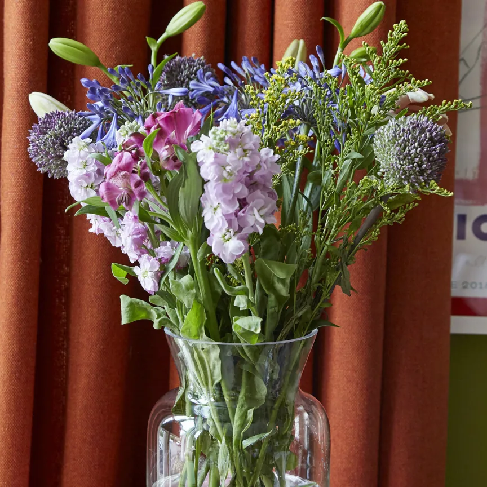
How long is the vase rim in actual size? 135mm.
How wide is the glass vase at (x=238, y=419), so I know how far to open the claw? 158mm.
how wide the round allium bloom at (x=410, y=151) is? 59mm.
